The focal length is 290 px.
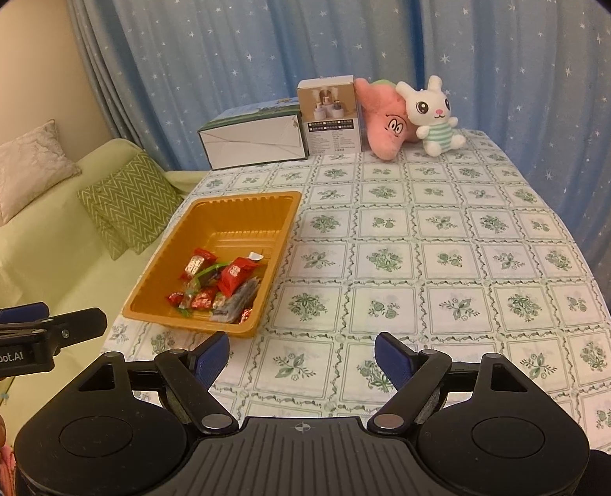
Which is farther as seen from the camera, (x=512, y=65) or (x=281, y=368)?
(x=512, y=65)

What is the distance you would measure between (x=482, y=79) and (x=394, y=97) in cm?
34.1

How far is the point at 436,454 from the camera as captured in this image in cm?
4.2

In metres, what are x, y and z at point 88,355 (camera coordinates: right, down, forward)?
(-0.799, 0.380, 0.805)

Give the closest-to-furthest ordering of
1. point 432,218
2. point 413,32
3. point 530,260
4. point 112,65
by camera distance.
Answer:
point 530,260
point 432,218
point 413,32
point 112,65

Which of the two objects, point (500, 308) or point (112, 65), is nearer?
point (500, 308)

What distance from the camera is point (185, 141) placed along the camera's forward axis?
1313 mm

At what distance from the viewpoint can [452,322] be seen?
32.5cm

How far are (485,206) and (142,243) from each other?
4.183ft

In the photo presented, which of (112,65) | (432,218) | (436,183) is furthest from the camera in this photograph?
(112,65)

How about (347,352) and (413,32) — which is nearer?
(347,352)

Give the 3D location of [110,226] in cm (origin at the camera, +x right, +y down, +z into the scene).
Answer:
(-89.9, -11.3, 113.9)

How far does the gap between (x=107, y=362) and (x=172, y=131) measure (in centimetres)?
148.9

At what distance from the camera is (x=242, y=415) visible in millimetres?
288

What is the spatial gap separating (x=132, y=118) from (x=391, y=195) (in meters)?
1.43

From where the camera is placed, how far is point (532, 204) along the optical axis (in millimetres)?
448

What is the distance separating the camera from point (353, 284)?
0.40 m

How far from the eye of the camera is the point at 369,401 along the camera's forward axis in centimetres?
27.8

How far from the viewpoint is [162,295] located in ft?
1.37

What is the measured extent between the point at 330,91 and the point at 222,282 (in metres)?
0.49

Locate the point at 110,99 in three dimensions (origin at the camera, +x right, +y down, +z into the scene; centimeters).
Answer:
(-105.7, -83.9, 119.5)

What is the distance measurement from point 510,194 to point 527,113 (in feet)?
1.49

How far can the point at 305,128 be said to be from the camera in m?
0.68
